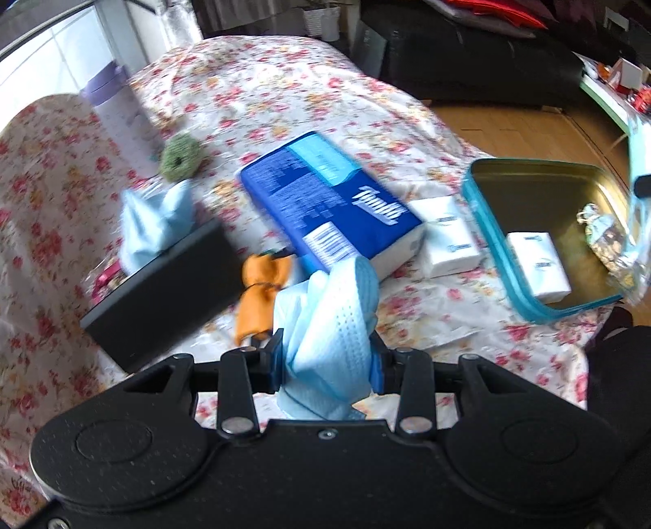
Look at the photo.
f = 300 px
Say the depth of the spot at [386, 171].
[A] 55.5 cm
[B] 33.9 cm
B
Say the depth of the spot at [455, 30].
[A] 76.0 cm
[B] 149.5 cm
A
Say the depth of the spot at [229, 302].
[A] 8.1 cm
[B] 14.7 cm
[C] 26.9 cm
C
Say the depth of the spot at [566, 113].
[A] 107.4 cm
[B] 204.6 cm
A
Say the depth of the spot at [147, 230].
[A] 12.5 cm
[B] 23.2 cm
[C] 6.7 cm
B
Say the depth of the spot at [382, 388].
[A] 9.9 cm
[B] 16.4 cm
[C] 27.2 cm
A
